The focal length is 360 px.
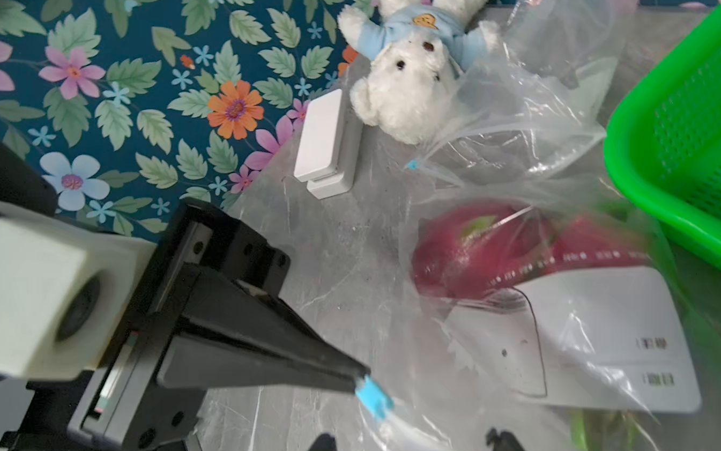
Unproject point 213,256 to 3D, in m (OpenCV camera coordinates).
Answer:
(-0.073, 0.015, 0.192)

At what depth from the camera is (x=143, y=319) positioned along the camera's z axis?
0.162 meters

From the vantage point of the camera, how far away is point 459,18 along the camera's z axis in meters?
0.525

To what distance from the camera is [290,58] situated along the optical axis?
29.32 inches

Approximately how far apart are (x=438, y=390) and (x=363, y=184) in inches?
11.71

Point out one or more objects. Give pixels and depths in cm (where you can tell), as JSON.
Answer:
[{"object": "toy rabbit", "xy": [415, 63], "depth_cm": 42.7}, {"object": "white box", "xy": [325, 141], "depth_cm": 53.3}, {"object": "white label", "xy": [612, 335], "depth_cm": 17.5}, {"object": "blue slider", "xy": [376, 399]}]

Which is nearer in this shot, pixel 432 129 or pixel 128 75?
pixel 432 129

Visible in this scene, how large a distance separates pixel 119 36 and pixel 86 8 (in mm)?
44

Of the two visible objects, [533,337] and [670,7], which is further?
[670,7]

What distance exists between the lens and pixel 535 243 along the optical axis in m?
0.234

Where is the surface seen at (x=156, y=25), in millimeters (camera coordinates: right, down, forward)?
(-316, -292, 628)

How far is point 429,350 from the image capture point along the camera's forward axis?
34.4cm

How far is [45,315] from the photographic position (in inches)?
3.80

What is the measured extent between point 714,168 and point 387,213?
12.93 inches

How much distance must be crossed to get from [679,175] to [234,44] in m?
0.688

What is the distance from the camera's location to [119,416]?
146 millimetres

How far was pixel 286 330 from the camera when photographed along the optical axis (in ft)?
0.540

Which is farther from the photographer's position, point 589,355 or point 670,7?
point 670,7
